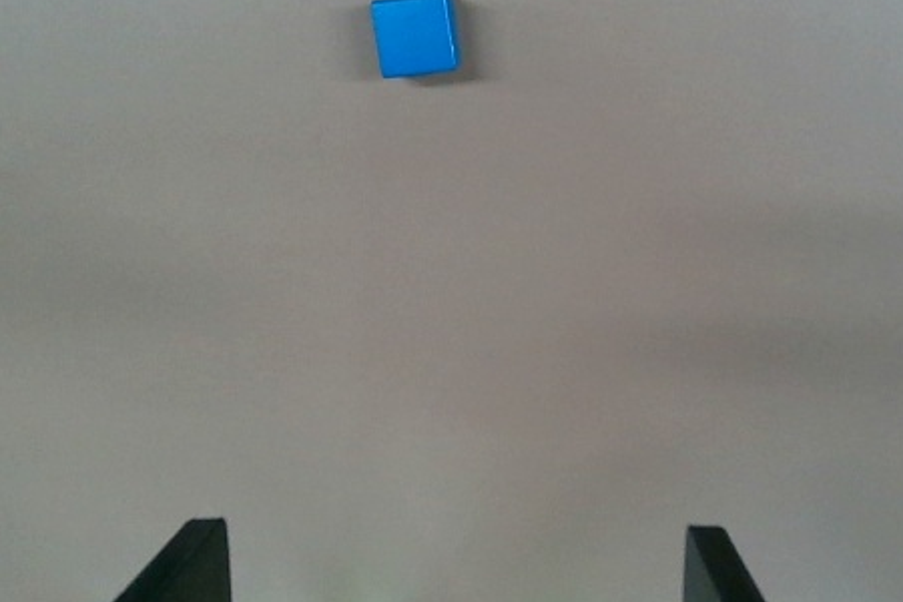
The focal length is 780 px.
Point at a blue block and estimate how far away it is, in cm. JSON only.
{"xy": [416, 27], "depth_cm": 49.5}
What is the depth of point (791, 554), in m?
0.677
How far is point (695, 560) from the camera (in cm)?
14.1
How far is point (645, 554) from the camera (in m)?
0.676
